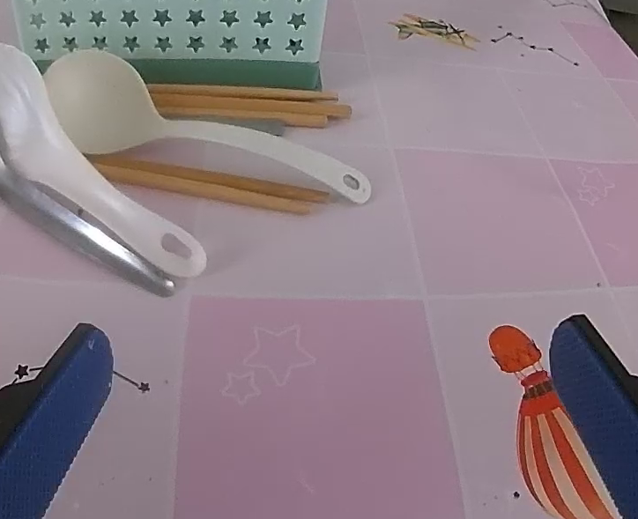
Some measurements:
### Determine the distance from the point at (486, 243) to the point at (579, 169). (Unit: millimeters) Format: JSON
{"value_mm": 96}

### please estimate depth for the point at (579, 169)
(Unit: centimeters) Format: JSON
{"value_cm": 28.9}

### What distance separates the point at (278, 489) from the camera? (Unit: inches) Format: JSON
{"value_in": 6.6}

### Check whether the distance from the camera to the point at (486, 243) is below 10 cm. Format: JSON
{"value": false}

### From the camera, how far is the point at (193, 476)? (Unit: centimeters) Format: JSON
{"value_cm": 16.7}

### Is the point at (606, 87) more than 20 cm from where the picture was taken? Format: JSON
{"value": true}

